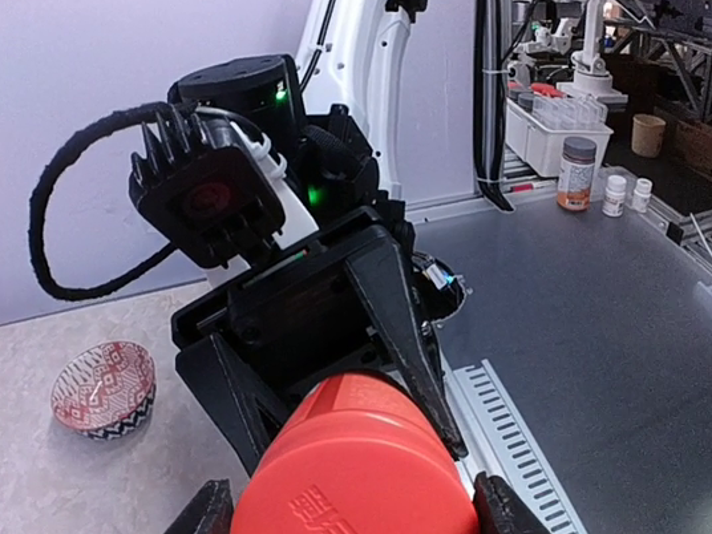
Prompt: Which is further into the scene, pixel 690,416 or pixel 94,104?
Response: pixel 94,104

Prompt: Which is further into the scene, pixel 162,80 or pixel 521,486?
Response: pixel 162,80

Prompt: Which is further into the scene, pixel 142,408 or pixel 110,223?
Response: pixel 110,223

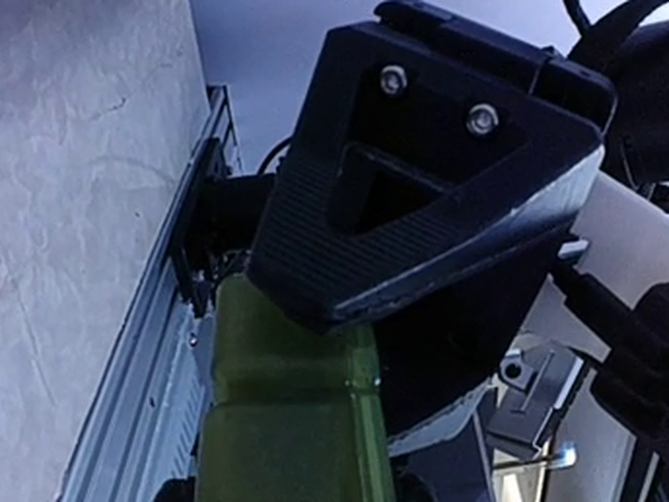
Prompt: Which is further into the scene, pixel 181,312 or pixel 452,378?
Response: pixel 181,312

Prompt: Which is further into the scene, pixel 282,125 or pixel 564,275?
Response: pixel 282,125

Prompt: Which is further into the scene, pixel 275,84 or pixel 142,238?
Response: pixel 275,84

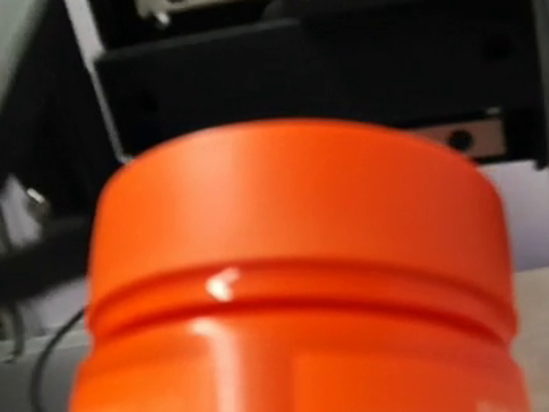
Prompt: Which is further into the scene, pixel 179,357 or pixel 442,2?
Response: pixel 442,2

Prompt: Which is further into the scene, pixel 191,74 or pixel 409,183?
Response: pixel 191,74

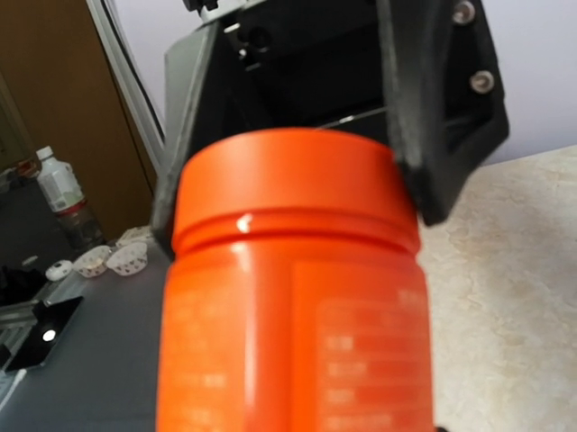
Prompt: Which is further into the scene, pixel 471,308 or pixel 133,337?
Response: pixel 133,337

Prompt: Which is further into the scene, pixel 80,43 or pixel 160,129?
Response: pixel 80,43

